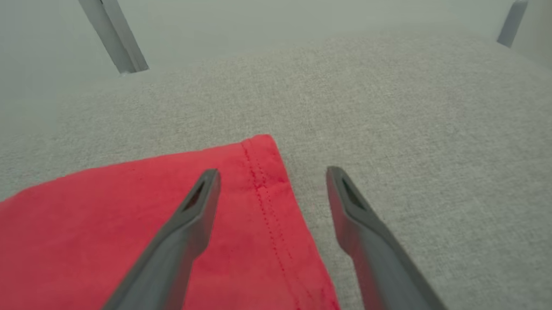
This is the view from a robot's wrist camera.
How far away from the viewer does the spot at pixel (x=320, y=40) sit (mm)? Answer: around 327 mm
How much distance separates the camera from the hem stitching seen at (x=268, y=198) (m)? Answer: around 0.152 m
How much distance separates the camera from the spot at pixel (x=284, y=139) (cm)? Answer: around 19.1 cm
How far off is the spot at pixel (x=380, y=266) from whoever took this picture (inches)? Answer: around 2.7 in
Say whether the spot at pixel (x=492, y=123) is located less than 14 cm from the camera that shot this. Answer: no
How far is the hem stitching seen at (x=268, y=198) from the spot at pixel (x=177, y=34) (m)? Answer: around 0.565 m
